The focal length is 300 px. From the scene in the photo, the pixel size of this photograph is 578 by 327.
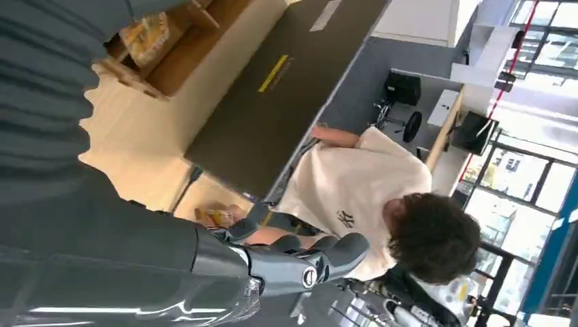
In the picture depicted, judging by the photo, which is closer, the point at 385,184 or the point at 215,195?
the point at 215,195

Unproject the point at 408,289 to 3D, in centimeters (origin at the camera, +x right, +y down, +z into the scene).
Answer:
(77.9, 81.4, 191.9)

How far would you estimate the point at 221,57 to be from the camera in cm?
49.9

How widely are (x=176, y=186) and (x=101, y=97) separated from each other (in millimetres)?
200

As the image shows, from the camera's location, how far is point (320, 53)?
40.3 centimetres

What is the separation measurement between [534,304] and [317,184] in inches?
219.17

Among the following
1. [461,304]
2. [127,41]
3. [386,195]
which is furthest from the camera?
[461,304]

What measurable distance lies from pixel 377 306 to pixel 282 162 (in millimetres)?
1875

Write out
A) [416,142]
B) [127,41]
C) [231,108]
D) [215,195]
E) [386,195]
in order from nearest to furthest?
[127,41] < [231,108] < [215,195] < [386,195] < [416,142]

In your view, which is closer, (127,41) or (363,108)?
(127,41)

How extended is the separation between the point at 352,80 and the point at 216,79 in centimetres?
227.3

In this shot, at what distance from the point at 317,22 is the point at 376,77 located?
2.716 metres

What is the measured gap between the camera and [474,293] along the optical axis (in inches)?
69.18

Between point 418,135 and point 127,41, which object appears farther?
point 418,135

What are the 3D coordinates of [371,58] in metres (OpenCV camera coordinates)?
(0.755, -0.990, 2.720)

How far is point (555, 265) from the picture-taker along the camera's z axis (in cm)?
461.9

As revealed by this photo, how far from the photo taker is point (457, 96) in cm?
277.7

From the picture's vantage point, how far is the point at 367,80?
283.8 centimetres

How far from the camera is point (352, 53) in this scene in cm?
35.6

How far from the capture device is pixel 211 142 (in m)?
0.468

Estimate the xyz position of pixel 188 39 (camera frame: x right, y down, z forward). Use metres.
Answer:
(-0.119, -0.150, 0.347)

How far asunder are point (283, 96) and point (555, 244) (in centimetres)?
635.8

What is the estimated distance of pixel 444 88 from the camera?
9.566ft
